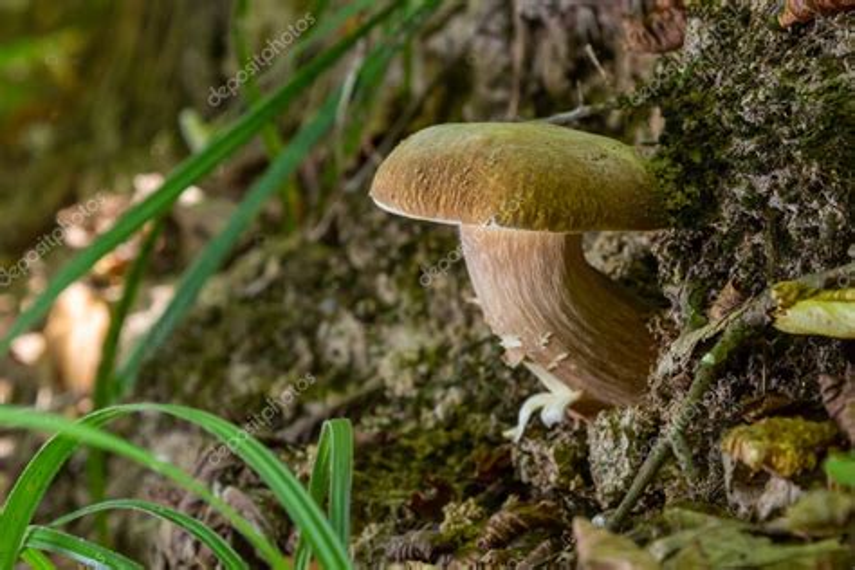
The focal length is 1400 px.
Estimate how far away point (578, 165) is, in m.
0.43
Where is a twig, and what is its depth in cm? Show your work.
Pixel: (688, 408)
Edge pixels: (610, 527), (763, 296)
Size in pixels = sqrt((763 - 610)^2 + (527 - 296)^2) = 277 px
Actual size ≈ 8.4 cm
Depth = focal length * actual size / size in pixels = 1400 * 8.4 / 277 = 42.5 cm
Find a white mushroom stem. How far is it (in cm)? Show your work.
Pixel: (560, 312)
Edge pixels: (462, 226), (643, 392)
Size in pixels = sqrt((643 - 462)^2 + (392 - 226)^2) = 246 px
Actual size ≈ 8.3 cm
Depth = focal length * actual size / size in pixels = 1400 * 8.3 / 246 = 47.2 cm
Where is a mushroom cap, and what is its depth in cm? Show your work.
Pixel: (520, 177)
Edge pixels: (379, 170), (653, 188)
Size in pixels = sqrt((653 - 379)^2 + (188 - 170)^2) = 275 px
Actual size ≈ 8.5 cm
Depth = focal length * actual size / size in pixels = 1400 * 8.5 / 275 = 43.3 cm
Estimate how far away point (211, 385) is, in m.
0.68
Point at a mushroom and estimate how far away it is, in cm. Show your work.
Pixel: (538, 249)
Edge pixels: (466, 127), (628, 401)
Size in pixels = sqrt((628 - 466)^2 + (401 - 127)^2) = 318 px
Actual size ≈ 10.2 cm
Depth = focal length * actual size / size in pixels = 1400 * 10.2 / 318 = 44.9 cm
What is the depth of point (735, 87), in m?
0.47
